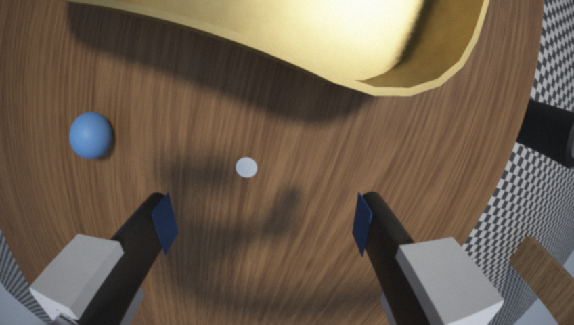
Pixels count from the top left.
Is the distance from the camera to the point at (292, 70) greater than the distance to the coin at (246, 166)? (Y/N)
N
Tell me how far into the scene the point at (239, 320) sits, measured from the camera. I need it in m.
0.291m
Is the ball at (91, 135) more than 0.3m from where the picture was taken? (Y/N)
N
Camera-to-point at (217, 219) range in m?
0.222m
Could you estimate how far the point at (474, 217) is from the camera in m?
0.232m
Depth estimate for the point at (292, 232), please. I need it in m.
0.229m
